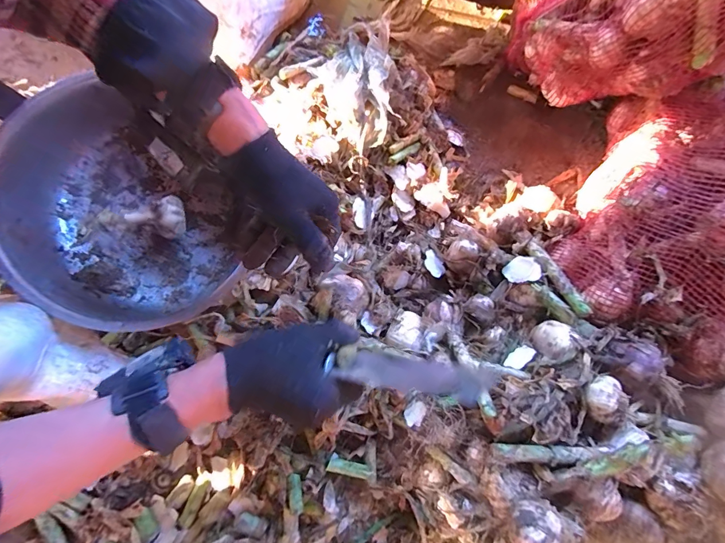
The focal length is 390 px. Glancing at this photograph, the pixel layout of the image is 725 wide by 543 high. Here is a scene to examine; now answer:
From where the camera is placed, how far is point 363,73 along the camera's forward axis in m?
0.52

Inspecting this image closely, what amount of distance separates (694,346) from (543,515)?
0.24 meters

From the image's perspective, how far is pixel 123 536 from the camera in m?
0.41

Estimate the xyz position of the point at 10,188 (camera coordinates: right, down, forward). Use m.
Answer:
(-0.354, -0.084, 0.388)

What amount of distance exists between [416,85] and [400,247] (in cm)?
24.5

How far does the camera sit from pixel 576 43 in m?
0.46

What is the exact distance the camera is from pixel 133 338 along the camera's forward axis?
48.2cm

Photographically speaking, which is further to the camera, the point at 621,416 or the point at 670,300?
the point at 670,300

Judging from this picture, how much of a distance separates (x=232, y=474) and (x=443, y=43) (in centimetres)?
68.0

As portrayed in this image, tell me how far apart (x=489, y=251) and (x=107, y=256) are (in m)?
0.45

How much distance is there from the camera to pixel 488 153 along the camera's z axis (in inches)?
23.01

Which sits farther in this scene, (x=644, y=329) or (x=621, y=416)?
(x=644, y=329)

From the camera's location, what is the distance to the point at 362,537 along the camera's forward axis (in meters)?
0.43

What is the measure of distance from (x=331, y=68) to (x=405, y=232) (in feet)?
0.81

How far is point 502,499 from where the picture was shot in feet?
1.11

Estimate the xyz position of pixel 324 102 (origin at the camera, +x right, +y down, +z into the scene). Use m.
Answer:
(-0.053, -0.236, 0.539)

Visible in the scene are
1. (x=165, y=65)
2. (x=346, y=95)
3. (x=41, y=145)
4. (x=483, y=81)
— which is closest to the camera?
(x=165, y=65)

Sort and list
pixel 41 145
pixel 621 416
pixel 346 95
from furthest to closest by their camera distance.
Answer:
1. pixel 346 95
2. pixel 41 145
3. pixel 621 416

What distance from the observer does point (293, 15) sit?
23.61 inches

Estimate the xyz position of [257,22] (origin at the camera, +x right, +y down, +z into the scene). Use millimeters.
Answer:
(-148, -351, 543)

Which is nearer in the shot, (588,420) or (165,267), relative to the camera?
(588,420)

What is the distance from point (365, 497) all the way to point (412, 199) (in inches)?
14.84

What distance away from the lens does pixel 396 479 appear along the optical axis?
1.401ft
